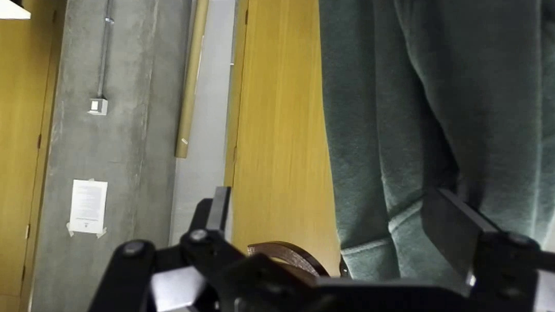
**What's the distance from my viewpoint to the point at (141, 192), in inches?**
79.3 in.

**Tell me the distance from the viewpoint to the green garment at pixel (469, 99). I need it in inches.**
5.8 in.

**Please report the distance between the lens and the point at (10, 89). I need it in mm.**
2585 mm.

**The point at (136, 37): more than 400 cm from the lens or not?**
No.

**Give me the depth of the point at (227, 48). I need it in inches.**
99.6 in.

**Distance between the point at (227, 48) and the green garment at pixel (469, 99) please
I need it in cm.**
253.7 cm.

